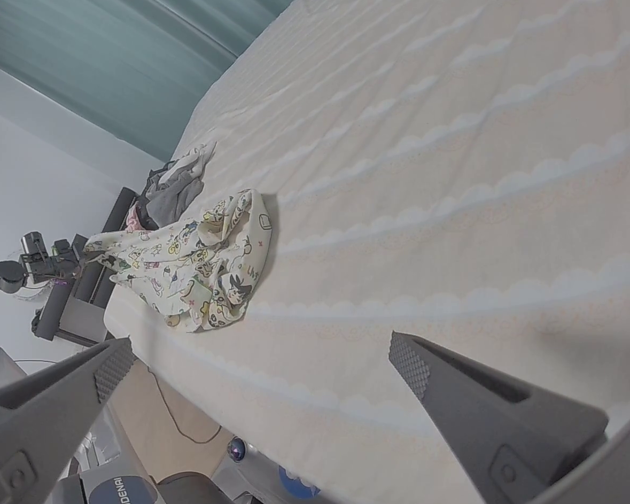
<question>How much distance separates the camera from the surface at <119, 315>? Give it in meters. Answer in a sentence.</question>
<answer>The surface at <119, 315> sits 0.82 m from the camera.</answer>
<question>How much farther from the viewer is the surface at <40, 2> than the surface at <464, 309>? Give it in meters. Answer in a sentence.</question>
<answer>Measured from the camera, the surface at <40, 2> sits behind the surface at <464, 309> by 0.61 m.</answer>
<question>Compare the depth of the surface at <50, 291> and the surface at <116, 81>. Which is farther? Answer in a sentence.</question>
<answer>Of the surface at <50, 291> and the surface at <116, 81>, the more remote from the camera is the surface at <50, 291>.</answer>
<question>Along the viewing direction, how far away is the surface at <18, 86>? Give it in meters. Answer in a sentence.</question>
<answer>The distance from the camera to the surface at <18, 86> comes out to 1.36 m.</answer>
<question>how far away is the surface at <34, 153> from the camera in this shot
Give it in meters. Answer in a sentence.</question>
<answer>The distance between the lens and the surface at <34, 153> is 1.59 m.</answer>
